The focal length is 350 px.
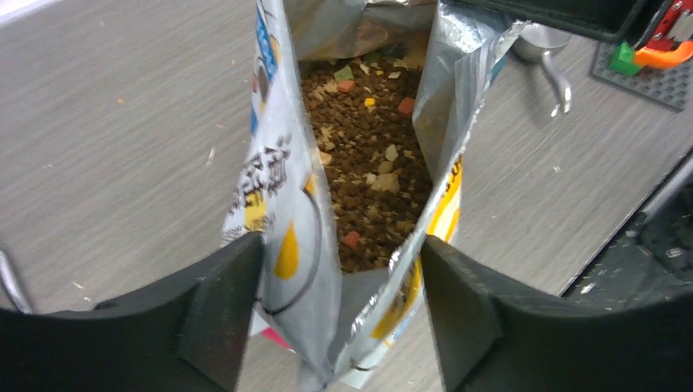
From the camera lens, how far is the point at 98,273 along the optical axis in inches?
14.09

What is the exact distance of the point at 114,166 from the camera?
1.313 ft

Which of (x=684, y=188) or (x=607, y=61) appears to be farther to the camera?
(x=607, y=61)

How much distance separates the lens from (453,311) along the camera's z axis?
6.6 cm

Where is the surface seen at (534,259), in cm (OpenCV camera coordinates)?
(21.1, 7.0, 39.4)

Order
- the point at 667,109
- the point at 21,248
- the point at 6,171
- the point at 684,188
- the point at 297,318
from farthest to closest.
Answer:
the point at 667,109
the point at 684,188
the point at 6,171
the point at 21,248
the point at 297,318

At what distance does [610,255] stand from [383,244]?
1.082 feet

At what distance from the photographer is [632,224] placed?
0.418m

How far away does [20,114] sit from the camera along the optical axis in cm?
41.5

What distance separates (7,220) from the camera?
37.0 centimetres

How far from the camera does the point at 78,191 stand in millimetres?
387

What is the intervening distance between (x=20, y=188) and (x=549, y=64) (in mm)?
656

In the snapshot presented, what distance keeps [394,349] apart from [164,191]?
0.299 metres

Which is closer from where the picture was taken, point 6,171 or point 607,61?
point 6,171

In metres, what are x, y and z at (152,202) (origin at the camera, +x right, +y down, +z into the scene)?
(-0.215, 0.005, 0.389)

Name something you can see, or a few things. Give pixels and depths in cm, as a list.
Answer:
- metal scoop (547, 53): 46.7 cm

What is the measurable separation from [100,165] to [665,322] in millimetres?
482

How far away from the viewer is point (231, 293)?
83mm
